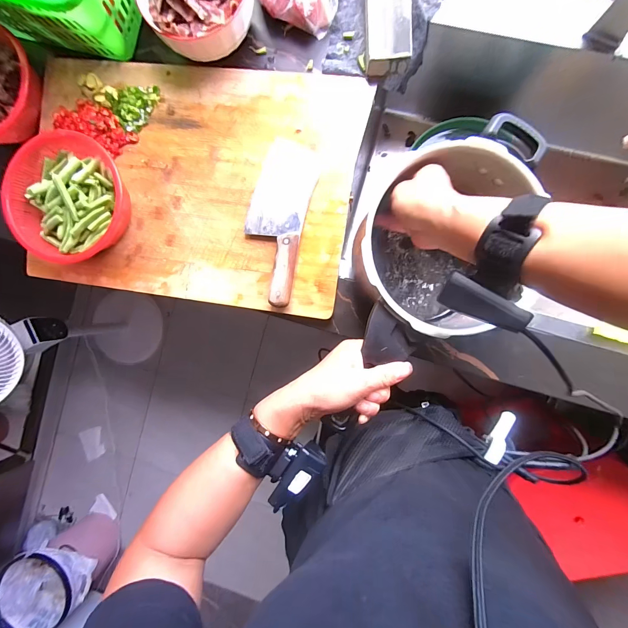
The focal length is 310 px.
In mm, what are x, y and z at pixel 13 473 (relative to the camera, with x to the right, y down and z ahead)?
(-1207, 642, 1206)

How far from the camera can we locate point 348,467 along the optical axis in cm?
38.7

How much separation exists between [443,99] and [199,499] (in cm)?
80.1

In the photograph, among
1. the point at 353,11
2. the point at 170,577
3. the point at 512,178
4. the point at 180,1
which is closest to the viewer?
the point at 170,577

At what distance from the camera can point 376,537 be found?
227 millimetres

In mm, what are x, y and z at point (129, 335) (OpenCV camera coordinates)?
(-762, 89, 1258)

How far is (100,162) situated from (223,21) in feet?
0.813

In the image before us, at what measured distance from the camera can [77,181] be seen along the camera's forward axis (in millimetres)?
416

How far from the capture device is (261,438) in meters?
0.294

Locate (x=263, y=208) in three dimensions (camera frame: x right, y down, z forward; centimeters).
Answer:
(-7.2, -15.1, 44.2)

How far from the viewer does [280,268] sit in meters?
0.424

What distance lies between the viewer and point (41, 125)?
1.553ft

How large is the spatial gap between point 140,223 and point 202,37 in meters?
0.260

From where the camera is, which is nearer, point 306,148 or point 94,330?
point 306,148

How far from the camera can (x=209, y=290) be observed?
457 millimetres

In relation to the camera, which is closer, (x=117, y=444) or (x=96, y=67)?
(x=96, y=67)

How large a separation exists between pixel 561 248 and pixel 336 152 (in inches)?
13.14

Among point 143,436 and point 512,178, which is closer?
point 512,178

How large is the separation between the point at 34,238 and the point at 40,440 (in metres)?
1.257

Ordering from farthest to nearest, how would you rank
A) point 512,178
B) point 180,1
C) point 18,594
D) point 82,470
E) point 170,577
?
point 82,470 > point 18,594 > point 180,1 > point 512,178 > point 170,577

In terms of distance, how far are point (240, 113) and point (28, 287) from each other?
1197 mm

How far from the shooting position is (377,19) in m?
0.424

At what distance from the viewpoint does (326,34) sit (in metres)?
0.457
